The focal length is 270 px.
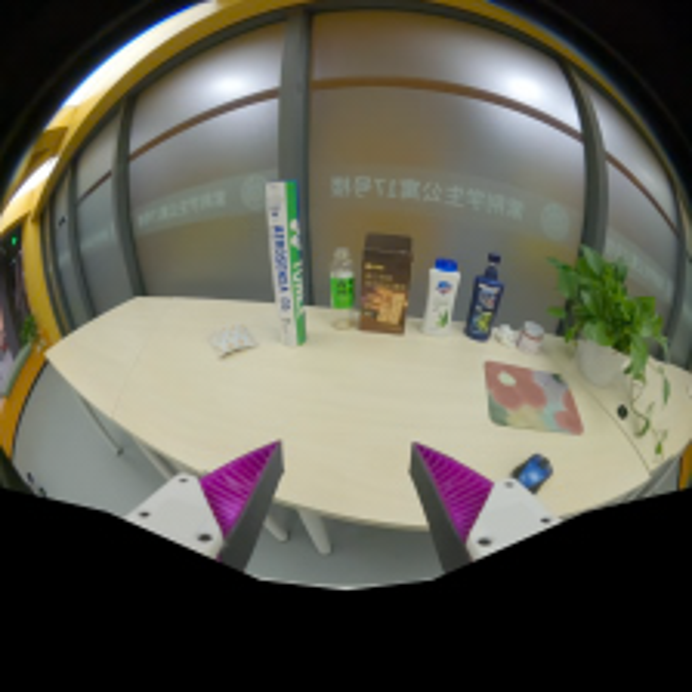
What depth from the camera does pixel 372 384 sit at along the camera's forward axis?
1.791 ft

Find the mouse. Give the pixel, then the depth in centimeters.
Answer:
(532,474), 31.0 centimeters

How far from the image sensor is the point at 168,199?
80.6 centimetres

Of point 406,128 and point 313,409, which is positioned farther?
point 406,128

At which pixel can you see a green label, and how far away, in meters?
(341, 285), 0.661 meters

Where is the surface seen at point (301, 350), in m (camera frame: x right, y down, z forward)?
(-0.109, 0.013, 0.648)

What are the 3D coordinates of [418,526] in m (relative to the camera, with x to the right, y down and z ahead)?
(0.100, 0.252, 0.302)

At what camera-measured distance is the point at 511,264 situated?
719 millimetres

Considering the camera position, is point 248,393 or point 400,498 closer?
point 400,498

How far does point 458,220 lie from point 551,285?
1.324 feet

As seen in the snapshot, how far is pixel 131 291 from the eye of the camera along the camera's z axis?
43.05 inches

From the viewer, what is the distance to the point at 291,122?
1.842ft

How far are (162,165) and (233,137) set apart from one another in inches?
15.55

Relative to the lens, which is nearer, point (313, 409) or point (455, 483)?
point (455, 483)

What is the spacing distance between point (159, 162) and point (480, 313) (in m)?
1.330

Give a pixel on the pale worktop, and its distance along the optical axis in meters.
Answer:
(279, 403), 0.501 meters

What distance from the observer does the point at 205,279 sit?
3.261 feet

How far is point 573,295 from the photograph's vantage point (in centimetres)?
49.5

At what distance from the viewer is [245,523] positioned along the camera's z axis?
0.081 metres

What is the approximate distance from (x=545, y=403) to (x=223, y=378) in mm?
722
